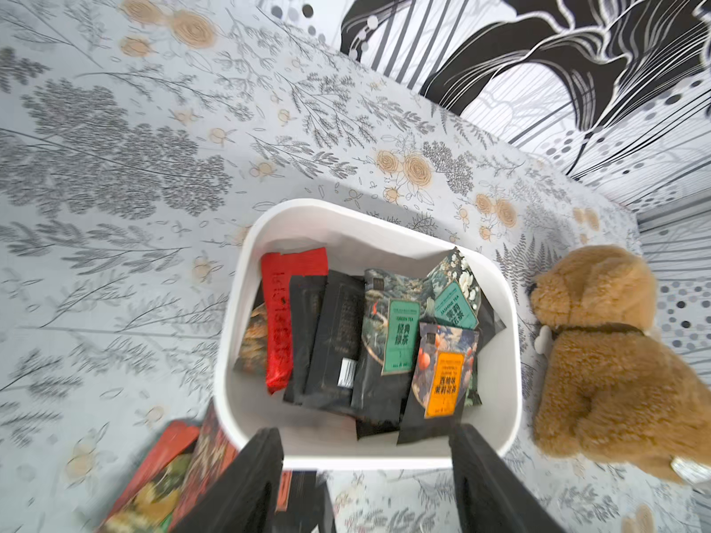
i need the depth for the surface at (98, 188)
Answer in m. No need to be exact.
0.23 m

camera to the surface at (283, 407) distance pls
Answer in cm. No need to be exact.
24 cm

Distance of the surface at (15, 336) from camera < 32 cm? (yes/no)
Yes

